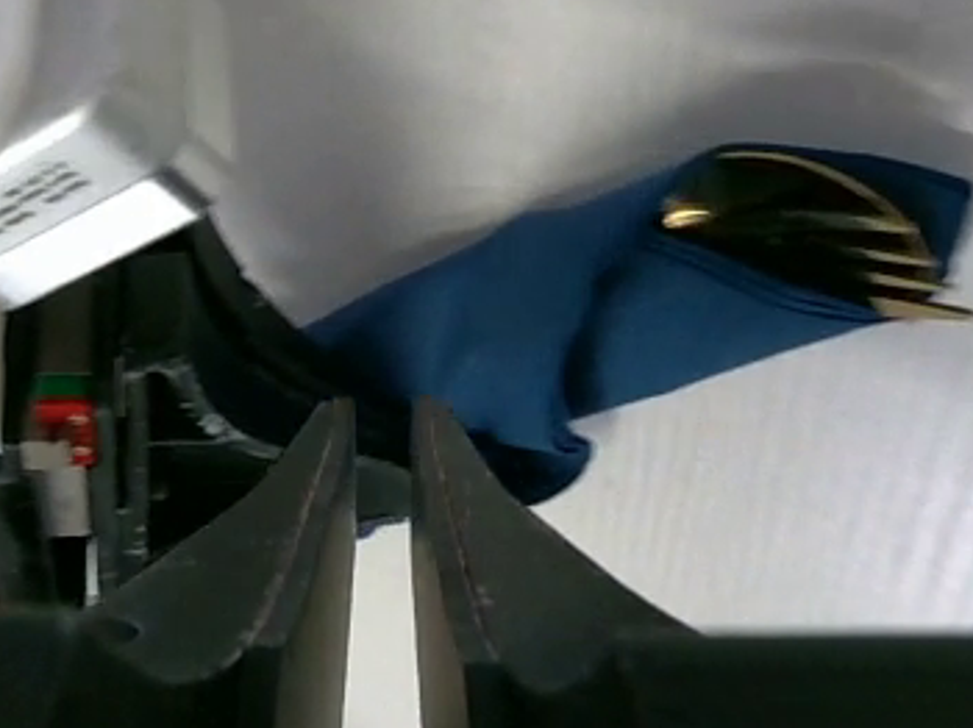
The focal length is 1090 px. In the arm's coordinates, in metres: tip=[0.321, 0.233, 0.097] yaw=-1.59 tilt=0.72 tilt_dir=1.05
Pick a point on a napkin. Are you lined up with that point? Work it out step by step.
Napkin: pixel (610, 315)
Where the gripper would land if lowered straight down: (636, 219)
Error right in the picture ≈ -0.003 m
Error up in the picture ≈ -0.021 m
Picture right, in the arm's axes = (cos(yaw), sin(yaw)) = (cos(-1.59), sin(-1.59)) = (-0.019, -1.000)
Picture up, in the arm's axes = (-sin(yaw), cos(yaw)) = (1.000, -0.019)
Move = error right × picture right + error up × picture up = -0.003 × (-0.019, -1.000) + (-0.021) × (1.000, -0.019) = (-0.021, 0.003) m
Goal = tip + move = (0.321, 0.233) + (-0.021, 0.003) = (0.300, 0.236) m
Distance to move = √((-0.021)² + 0.003²) = 0.021 m
Lined up (within 0.02 m)? 0.021 ≥ 0.02, so no
